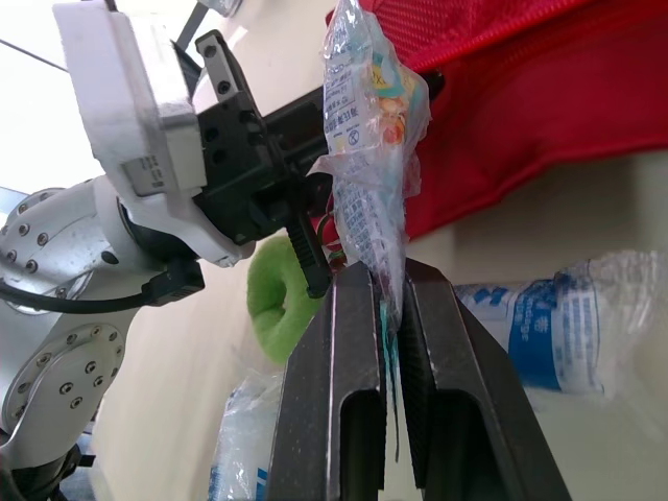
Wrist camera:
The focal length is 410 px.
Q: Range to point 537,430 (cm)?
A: Looks like 5.6 cm.
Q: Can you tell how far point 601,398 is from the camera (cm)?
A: It's roughly 10.0 cm from the lens.
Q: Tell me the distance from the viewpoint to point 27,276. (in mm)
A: Its depth is about 178 mm.
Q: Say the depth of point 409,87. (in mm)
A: Point 409,87 sits about 105 mm away.
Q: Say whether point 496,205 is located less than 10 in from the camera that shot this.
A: Yes
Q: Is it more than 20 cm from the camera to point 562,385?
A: No
